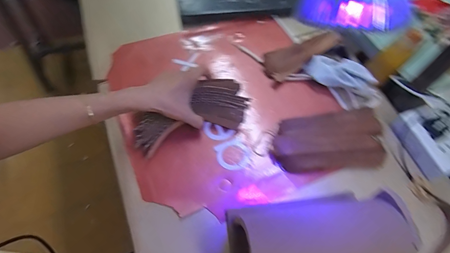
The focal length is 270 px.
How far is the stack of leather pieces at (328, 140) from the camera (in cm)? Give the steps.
Edges: (270, 149), (381, 133)
Real size: about 19.4 cm
Size in the image = sqrt((381 - 270)^2 + (149 - 133)^2) = 112 px
Distance from the camera = focal length * real size / size in the image = 270 * 19.4 / 112 = 46.8 cm
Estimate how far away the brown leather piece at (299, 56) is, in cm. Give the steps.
Edges: (263, 66), (341, 39)
Real size: about 17.1 cm
Size in the image = sqrt((341 - 263)^2 + (66 - 39)^2) = 83 px
Distance from the camera = focal length * real size / size in the image = 270 * 17.1 / 83 = 55.6 cm
